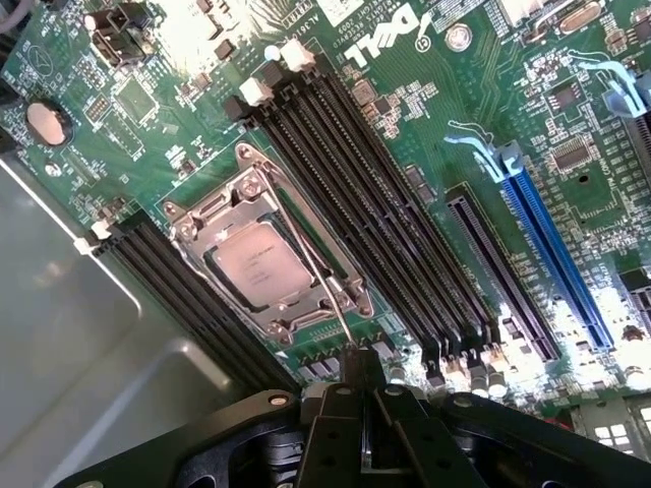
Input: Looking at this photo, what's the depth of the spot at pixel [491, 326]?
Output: 7.0 inches
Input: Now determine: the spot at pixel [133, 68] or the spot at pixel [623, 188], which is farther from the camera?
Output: the spot at pixel [133, 68]
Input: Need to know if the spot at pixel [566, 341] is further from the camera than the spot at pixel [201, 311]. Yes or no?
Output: no
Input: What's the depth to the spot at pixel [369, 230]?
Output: 6.7 inches
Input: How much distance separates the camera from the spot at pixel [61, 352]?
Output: 7.7 inches
